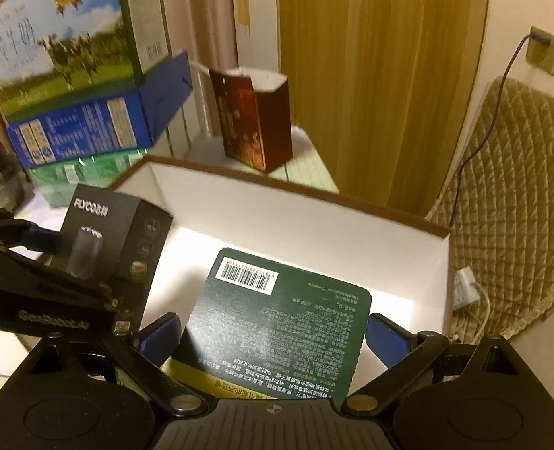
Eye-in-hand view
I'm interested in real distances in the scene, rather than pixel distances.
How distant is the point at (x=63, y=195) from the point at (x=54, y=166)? About 6.3cm
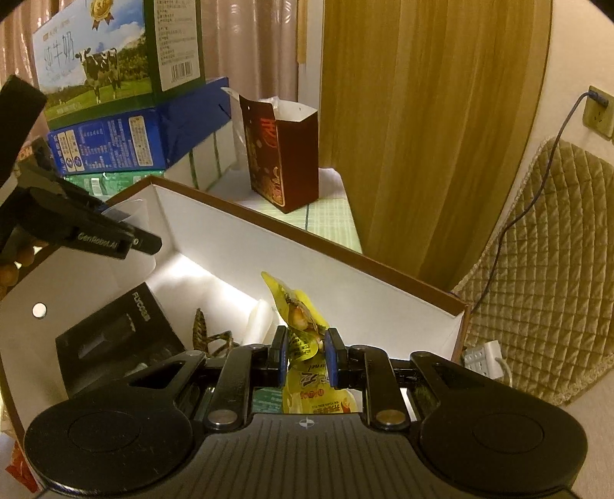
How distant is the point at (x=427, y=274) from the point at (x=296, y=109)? About 59.7cm
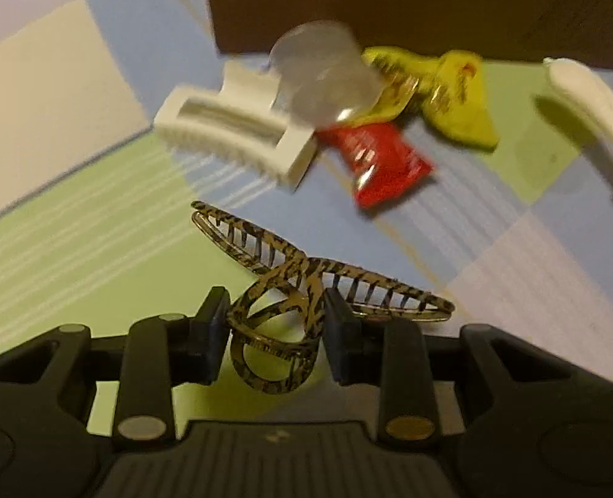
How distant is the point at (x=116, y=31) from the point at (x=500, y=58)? About 27.7cm
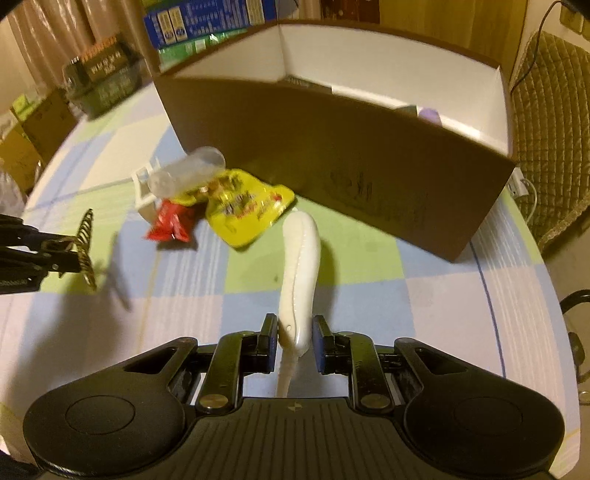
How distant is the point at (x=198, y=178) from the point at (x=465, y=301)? About 27.2cm
